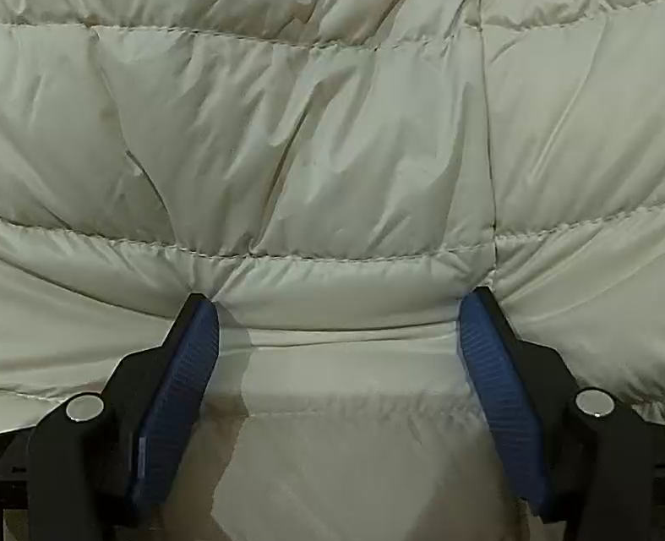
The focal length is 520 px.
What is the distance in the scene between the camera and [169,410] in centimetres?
8.0

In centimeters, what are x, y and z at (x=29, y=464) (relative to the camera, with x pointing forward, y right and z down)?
(6.1, -4.2, 2.9)

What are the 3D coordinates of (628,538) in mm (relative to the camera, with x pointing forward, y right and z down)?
(50, 35, 35)

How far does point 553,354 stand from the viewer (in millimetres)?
85

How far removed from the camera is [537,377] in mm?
81

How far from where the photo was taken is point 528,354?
0.282ft

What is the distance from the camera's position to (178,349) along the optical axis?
0.089 meters

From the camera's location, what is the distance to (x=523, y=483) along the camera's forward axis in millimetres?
74

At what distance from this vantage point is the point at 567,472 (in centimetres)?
6.6

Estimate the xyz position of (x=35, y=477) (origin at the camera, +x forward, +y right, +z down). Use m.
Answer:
(0.059, -0.040, 0.030)

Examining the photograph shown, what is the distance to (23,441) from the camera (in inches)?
2.77

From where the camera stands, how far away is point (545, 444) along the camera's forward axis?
7.0 centimetres
